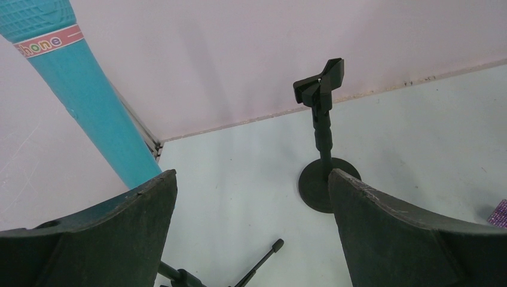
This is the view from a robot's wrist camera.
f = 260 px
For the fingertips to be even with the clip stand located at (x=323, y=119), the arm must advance 16 centimeters.
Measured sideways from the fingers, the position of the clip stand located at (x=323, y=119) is 9 centimeters to the right.
